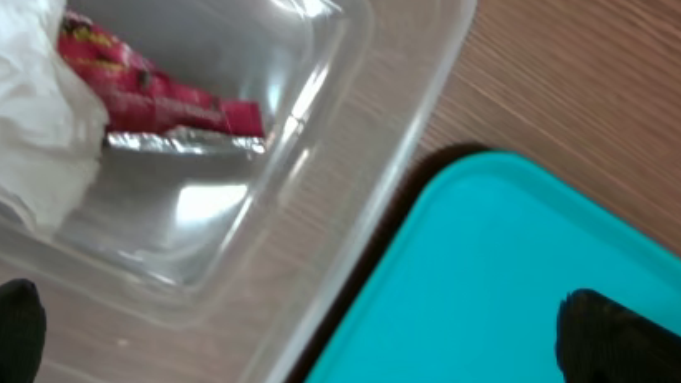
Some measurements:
(1) How far left/right, up/down and in/out from the fingertips is the teal tray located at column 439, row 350? Use centimeters. Leave out the unit. Count right and up and forward as positive.
Solution: 7.8, -17.9, 14.4
